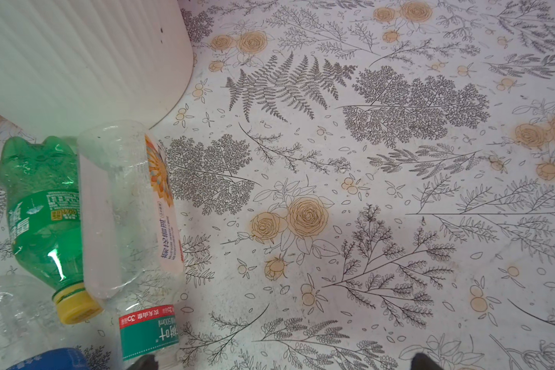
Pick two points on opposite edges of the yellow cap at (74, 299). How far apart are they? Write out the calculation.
Real size ≈ 2.8 cm
Endpoints: (68, 286), (84, 320)
Apparent size = √((84 - 68)² + (320 - 286)²) = 38 px
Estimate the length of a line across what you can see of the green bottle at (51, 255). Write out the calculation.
Real size ≈ 14.8 cm
Endpoints: (33, 144), (62, 322)
Apparent size = √((62 - 33)² + (322 - 144)²) = 180 px
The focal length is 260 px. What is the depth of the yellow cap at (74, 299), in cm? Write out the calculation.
Distance = focal length · real size / apparent size = 260 · 2.8 / 38 = 19.2 cm
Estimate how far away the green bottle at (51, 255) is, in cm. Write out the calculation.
Distance = focal length · real size / apparent size = 260 · 14.8 / 180 = 21.4 cm
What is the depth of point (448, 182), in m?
0.250
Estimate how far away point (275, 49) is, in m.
0.328
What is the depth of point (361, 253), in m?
0.232
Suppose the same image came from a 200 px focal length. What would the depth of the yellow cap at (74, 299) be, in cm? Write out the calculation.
Distance = focal length · real size / apparent size = 200 · 2.8 / 38 = 14.7 cm
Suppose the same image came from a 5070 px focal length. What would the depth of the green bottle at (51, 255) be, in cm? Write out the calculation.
Distance = focal length · real size / apparent size = 5070 · 14.8 / 180 = 416.9 cm
